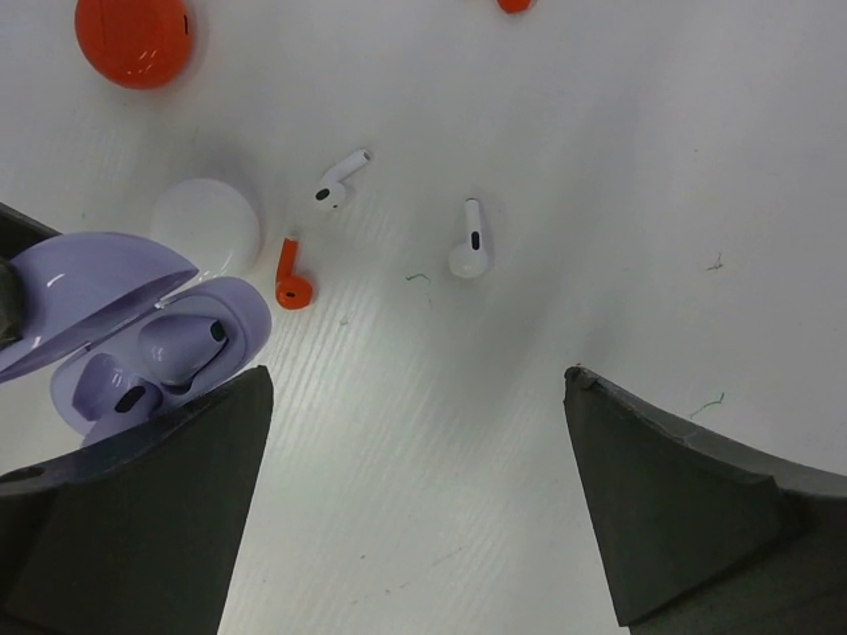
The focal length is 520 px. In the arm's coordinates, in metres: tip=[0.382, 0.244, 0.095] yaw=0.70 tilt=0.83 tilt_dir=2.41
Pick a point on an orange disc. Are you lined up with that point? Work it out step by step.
Orange disc: at (136, 40)
Going straight down, the gripper lands at: (446, 343)
Gap right in the image: about -0.130 m
Gap up in the image: about 0.130 m
Image right, in the arm's axes = (cos(yaw), sin(yaw)) = (cos(0.70), sin(0.70)) = (0.765, 0.644)
Image up, in the arm's axes = (-sin(yaw), cos(yaw)) = (-0.644, 0.765)
Move = gap right * image right + gap up * image up = -0.130 * (0.765, 0.644) + 0.130 * (-0.644, 0.765) = (-0.183, 0.016) m
Goal = tip + move = (0.382, 0.244) + (-0.183, 0.016) = (0.199, 0.260) m
Length of the move = sqrt((-0.183)^2 + 0.016^2) = 0.184 m
Lined up (within 0.02 m)? 0.184 >= 0.02, so no
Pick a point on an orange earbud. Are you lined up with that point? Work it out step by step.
Orange earbud: at (295, 290)
Going straight down, the gripper lands at: (446, 343)
Gap right in the image: about -0.066 m
Gap up in the image: about 0.024 m
Image right, in the arm's axes = (cos(yaw), sin(yaw)) = (cos(0.70), sin(0.70)) = (0.765, 0.644)
Image up, in the arm's axes = (-sin(yaw), cos(yaw)) = (-0.644, 0.765)
Move = gap right * image right + gap up * image up = -0.066 * (0.765, 0.644) + 0.024 * (-0.644, 0.765) = (-0.066, -0.024) m
Goal = tip + move = (0.382, 0.244) + (-0.066, -0.024) = (0.316, 0.220) m
Length of the move = sqrt((-0.066)^2 + (-0.024)^2) = 0.070 m
Lined up (within 0.02 m)? 0.070 >= 0.02, so no
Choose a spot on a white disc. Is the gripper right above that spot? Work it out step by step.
White disc: at (204, 218)
Going straight down, the gripper lands at: (446, 343)
Gap right in the image: about -0.103 m
Gap up in the image: about 0.055 m
Image right, in the arm's axes = (cos(yaw), sin(yaw)) = (cos(0.70), sin(0.70)) = (0.765, 0.644)
Image up, in the arm's axes = (-sin(yaw), cos(yaw)) = (-0.644, 0.765)
Move = gap right * image right + gap up * image up = -0.103 * (0.765, 0.644) + 0.055 * (-0.644, 0.765) = (-0.114, -0.024) m
Goal = tip + move = (0.382, 0.244) + (-0.114, -0.024) = (0.268, 0.220) m
Length of the move = sqrt((-0.114)^2 + (-0.024)^2) = 0.116 m
Lined up (within 0.02 m)? 0.116 >= 0.02, so no
